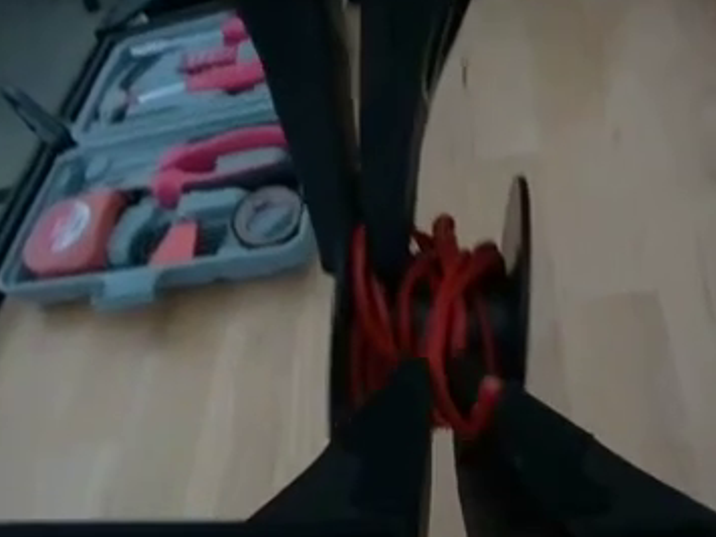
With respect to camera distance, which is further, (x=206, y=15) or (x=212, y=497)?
(x=206, y=15)

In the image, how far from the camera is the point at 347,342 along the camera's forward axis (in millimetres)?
125

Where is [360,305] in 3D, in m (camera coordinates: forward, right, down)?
(0.123, 0.000, 0.007)

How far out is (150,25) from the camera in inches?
21.95

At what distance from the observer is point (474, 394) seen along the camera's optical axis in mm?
88

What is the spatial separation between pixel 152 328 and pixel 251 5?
0.281 m

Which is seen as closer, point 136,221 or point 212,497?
point 212,497

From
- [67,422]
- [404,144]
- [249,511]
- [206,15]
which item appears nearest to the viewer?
[404,144]

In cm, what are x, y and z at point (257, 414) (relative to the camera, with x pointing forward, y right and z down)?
(31.3, -4.8, 7.0)

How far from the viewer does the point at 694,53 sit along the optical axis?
1.195 ft

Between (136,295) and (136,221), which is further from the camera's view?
(136,221)

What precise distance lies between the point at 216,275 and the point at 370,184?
0.250 metres

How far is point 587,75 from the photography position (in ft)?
1.251

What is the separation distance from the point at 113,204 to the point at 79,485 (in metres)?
0.170

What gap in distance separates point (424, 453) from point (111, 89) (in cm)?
50.0

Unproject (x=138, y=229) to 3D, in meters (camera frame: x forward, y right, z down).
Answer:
(0.399, -0.132, -0.023)

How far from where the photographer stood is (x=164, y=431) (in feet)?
1.068

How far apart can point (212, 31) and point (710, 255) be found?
39.5 cm

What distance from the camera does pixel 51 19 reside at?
8.830ft

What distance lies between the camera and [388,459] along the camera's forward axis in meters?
0.069

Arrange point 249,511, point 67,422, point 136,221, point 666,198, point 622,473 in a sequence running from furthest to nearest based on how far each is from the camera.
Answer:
1. point 136,221
2. point 67,422
3. point 666,198
4. point 249,511
5. point 622,473

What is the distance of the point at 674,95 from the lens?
350 mm

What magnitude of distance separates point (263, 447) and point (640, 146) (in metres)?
0.244
